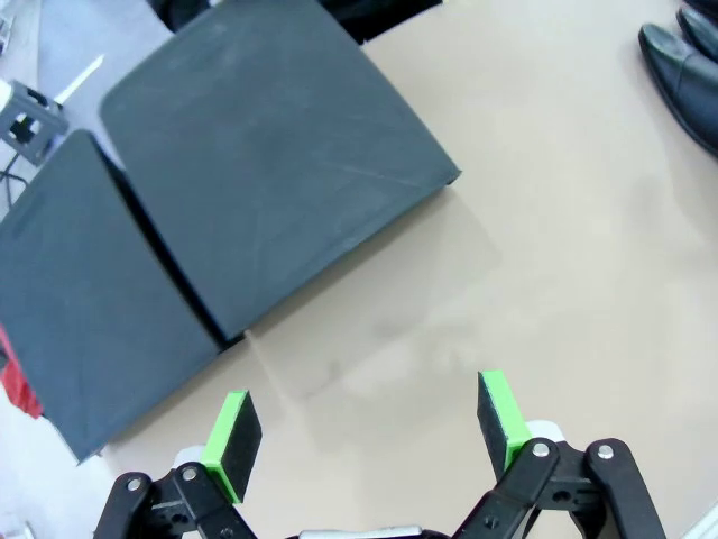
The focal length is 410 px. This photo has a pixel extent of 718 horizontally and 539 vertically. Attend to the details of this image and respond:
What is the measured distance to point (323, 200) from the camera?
0.291m

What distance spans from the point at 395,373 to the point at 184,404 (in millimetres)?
208

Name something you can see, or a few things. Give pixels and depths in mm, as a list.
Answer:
- stand (270, 167): 292 mm

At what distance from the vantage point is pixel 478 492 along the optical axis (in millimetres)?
297

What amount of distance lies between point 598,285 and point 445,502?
22.5cm

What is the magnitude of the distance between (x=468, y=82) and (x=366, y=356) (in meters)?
0.280

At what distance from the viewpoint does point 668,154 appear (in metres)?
0.311

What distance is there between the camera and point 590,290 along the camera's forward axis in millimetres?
309

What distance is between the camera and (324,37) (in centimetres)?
28.6

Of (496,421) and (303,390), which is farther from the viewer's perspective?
(303,390)

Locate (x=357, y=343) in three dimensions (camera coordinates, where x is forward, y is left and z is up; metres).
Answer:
(0.341, 0.002, -0.056)

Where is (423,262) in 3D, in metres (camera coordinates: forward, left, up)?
(0.342, -0.054, 0.012)

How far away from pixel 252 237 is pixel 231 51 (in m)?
0.159

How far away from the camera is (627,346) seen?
0.294m

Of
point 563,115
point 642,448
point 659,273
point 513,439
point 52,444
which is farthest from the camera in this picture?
point 52,444

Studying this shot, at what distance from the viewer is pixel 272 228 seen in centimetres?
29.3

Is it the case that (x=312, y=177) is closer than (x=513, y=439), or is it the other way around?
(x=513, y=439)

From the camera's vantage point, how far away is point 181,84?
292 mm
